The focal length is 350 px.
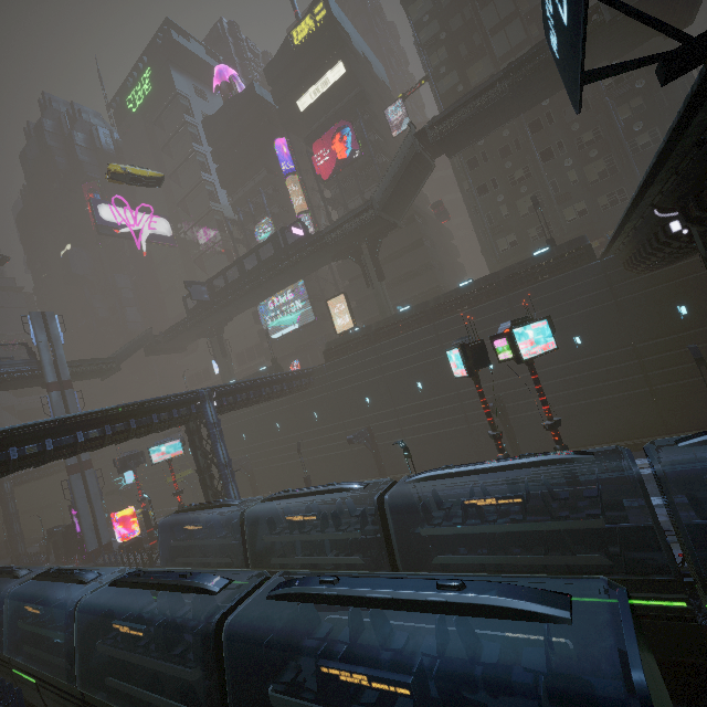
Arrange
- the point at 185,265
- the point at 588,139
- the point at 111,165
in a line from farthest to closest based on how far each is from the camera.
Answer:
the point at 185,265 > the point at 588,139 > the point at 111,165

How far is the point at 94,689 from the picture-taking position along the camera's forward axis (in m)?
11.6

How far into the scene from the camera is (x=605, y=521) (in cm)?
1001

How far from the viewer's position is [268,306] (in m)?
53.0

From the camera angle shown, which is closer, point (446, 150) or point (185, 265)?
point (446, 150)

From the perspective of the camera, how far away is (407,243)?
42375mm

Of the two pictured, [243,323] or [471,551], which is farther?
[243,323]

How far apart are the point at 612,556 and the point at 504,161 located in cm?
3654

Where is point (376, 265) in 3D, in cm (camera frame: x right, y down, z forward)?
(230, -891, 3588)

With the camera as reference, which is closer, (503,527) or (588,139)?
(503,527)

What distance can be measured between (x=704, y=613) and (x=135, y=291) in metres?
94.0

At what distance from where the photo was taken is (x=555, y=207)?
3238 centimetres

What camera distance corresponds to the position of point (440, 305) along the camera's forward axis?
1169 inches

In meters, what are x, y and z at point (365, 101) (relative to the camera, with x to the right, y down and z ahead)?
(1.40, -30.39, 42.56)

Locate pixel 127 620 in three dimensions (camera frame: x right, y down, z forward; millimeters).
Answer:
(-7244, 8555, 11336)

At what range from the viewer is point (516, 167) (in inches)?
1390

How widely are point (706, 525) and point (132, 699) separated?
18.8 m

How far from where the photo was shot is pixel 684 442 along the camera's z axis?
30.7 feet

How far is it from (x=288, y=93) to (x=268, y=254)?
71.2 ft

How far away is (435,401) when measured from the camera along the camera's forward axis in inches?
1182

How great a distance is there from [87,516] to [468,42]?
62975 millimetres

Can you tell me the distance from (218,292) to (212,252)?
2686 cm

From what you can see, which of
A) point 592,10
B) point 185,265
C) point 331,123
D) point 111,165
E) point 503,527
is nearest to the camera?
point 503,527
